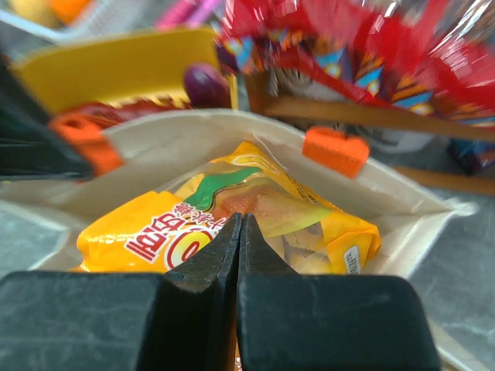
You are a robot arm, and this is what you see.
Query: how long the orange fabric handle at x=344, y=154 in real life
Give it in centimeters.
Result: approx. 4 centimeters
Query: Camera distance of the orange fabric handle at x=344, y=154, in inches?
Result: approx. 7 inches
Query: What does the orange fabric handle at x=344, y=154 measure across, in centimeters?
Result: approx. 2 centimeters
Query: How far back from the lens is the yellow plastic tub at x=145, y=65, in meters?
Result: approx. 0.45 meters
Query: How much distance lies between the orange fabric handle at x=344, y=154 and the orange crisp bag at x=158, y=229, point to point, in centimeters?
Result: approx. 12 centimeters
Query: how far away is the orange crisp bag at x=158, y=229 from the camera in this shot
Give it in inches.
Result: approx. 6 inches
